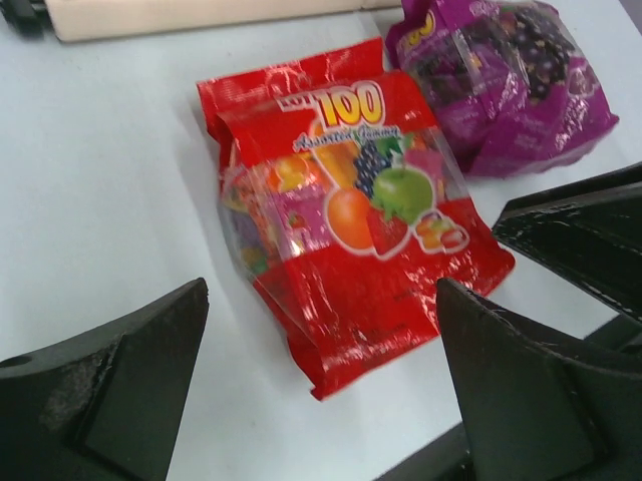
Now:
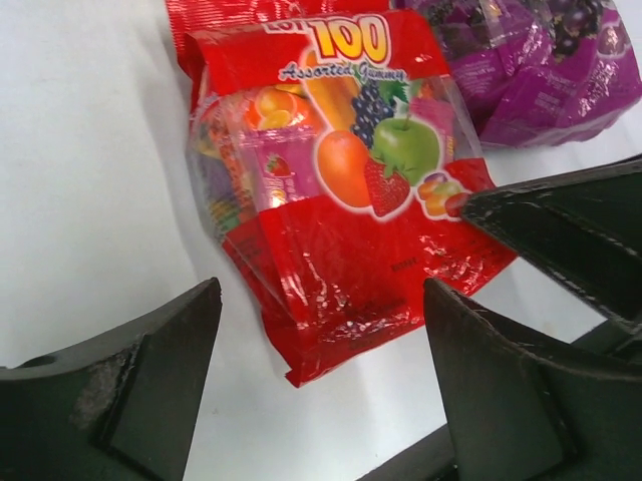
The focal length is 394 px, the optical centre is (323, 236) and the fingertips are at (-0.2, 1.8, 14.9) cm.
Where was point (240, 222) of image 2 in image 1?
[268, 268]
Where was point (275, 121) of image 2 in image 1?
[292, 183]
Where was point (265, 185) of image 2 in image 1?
[287, 237]
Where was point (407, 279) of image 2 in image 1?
[407, 306]
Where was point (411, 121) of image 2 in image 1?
[406, 169]
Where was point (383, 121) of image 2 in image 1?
[381, 173]
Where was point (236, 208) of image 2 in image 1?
[264, 256]
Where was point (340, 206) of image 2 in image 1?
[347, 251]
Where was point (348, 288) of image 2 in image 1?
[357, 317]
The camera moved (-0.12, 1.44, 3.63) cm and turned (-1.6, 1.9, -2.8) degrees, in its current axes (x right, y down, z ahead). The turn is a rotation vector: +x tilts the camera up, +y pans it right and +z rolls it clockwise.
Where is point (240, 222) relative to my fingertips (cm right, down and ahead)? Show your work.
In image 1: (268, 268)
Lens distortion: small
Without the rotation = (268, 268) rotated by (1.6, -1.9, 2.8) degrees = (253, 254)
Shift in y = 254 - 222 = 32 px
Pixels from centre = 254 - 236 = 18 px
Depth = (focal length * move down - pixels from centre * move ahead) / shift = (394 * 1.44 - 18 * 3.63) / 32 = (567.36 - 65.34) / 32 = 502.02 / 32 = 15.7 cm
Right of the camera = (x - centre x) * depth / focal length = (240 - 323) * 15.7 / 394 = -3.3 cm
Down from the camera = (y - centre y) * depth / focal length = (222 - 236) * 15.7 / 394 = -0.6 cm
From the fingertips = (right, down, depth) - fingertips = (-3.3, -0.6, 15.7) - (-0.2, 1.8, 14.9) = (-3.1, -2.4, 0.8) cm
If I closed now, would that point be between the fingertips? no
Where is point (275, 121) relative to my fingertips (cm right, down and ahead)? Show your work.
In image 1: (292, 183)
Lens distortion: small
Without the rotation = (292, 183) rotated by (1.6, -1.9, 2.8) degrees = (282, 170)
Shift in y = 170 - 121 = 49 px
Pixels from centre = 170 - 236 = -66 px
Depth = (focal length * move down - pixels from centre * move ahead) / shift = (394 * 1.44 - (-66) * 3.63) / 49 = (567.36 - (-239.58)) / 49 = 806.94 / 49 = 16.5 cm
Right of the camera = (x - centre x) * depth / focal length = (275 - 323) * 16.5 / 394 = -2.0 cm
Down from the camera = (y - centre y) * depth / focal length = (121 - 236) * 16.5 / 394 = -4.8 cm
From the fingertips = (right, down, depth) - fingertips = (-2.0, -4.8, 16.5) - (-0.2, 1.8, 14.9) = (-1.8, -6.6, 1.6) cm
If I closed now, would that point be between the fingertips? no
